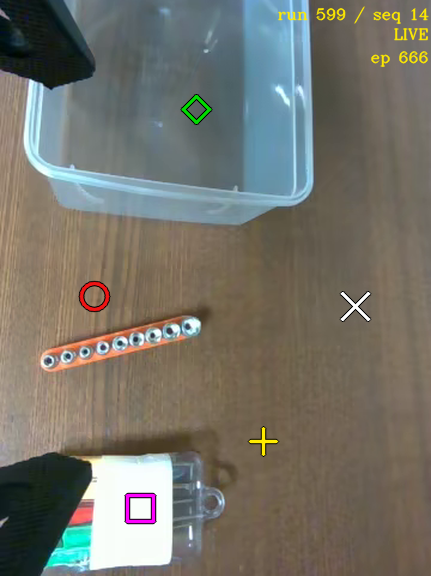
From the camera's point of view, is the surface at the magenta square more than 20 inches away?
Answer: No
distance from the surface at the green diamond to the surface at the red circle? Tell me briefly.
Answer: Roughly 7.7 inches in a straight line.
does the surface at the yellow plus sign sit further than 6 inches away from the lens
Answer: Yes
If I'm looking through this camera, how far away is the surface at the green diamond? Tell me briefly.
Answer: It's about 14.0 inches away.
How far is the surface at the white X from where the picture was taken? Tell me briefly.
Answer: I'd estimate 15.1 inches.
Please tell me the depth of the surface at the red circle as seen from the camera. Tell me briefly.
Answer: I'd say 12.2 inches.
